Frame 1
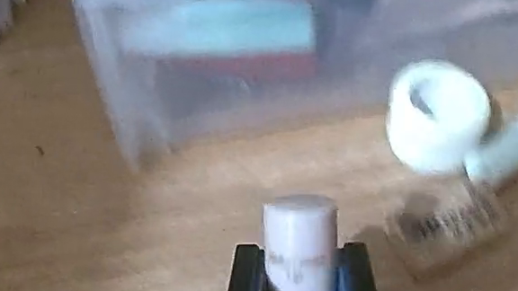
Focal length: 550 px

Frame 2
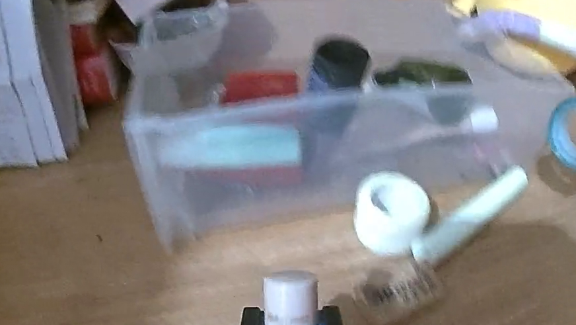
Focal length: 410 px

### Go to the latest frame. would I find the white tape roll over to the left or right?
right

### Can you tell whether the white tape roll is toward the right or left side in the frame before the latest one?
right

